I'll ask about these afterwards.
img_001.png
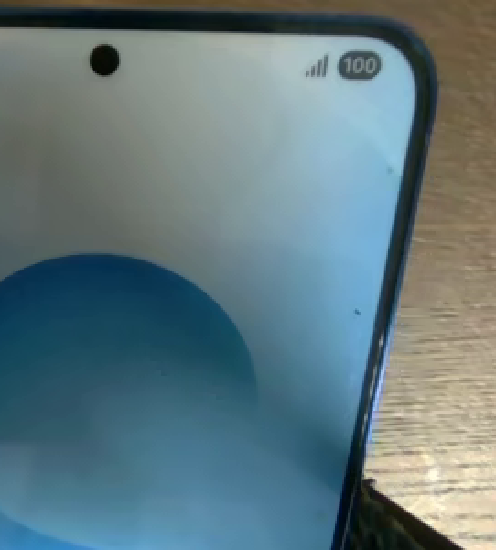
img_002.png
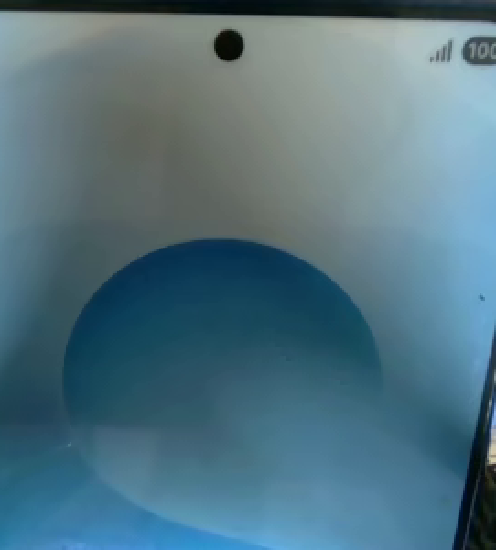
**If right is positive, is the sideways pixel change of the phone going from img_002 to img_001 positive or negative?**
negative

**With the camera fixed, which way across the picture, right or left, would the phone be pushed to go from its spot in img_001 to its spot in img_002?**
right

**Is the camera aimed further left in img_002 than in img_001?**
yes

